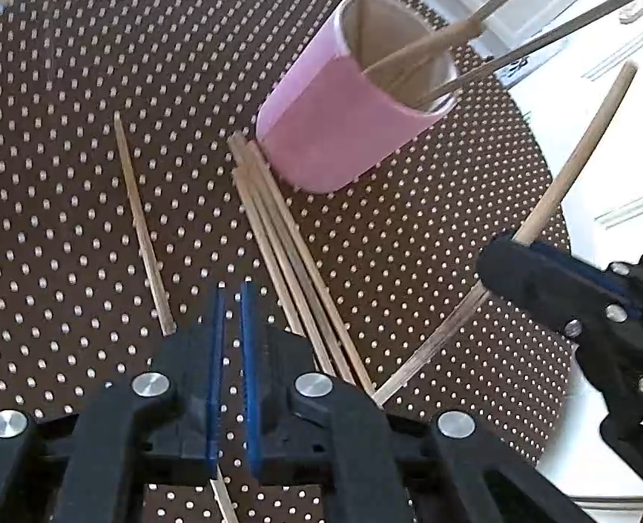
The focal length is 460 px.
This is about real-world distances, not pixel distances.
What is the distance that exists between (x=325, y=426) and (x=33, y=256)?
191 millimetres

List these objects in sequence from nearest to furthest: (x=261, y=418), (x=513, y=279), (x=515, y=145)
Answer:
1. (x=261, y=418)
2. (x=513, y=279)
3. (x=515, y=145)

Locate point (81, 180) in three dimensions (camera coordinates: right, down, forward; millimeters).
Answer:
(-127, -41, 217)

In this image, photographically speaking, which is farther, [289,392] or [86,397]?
[86,397]

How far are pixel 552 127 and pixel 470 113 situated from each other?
1.448ft

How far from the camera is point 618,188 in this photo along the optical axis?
0.541 metres

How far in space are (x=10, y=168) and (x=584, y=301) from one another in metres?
0.260

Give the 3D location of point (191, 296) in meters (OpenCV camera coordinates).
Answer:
(-0.068, 0.019, 0.236)

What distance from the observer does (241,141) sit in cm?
26.5

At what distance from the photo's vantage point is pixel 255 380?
84mm

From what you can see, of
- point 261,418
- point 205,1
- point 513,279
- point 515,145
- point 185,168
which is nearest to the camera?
point 261,418

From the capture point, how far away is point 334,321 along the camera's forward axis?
272 mm

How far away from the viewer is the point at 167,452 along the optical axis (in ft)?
0.222

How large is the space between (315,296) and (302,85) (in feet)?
0.391

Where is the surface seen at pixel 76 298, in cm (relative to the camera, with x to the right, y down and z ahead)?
(-12.0, 2.2, 20.4)

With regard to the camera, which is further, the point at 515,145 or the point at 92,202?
the point at 515,145

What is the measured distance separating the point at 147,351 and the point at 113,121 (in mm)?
131

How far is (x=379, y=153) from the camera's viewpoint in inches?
9.62

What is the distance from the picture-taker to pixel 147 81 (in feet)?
0.819

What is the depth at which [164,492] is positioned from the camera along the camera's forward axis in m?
0.207

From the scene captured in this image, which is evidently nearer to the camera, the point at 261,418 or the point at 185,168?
the point at 261,418

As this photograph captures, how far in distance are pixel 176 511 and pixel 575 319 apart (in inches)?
8.06

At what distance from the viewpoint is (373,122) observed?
21.2 centimetres
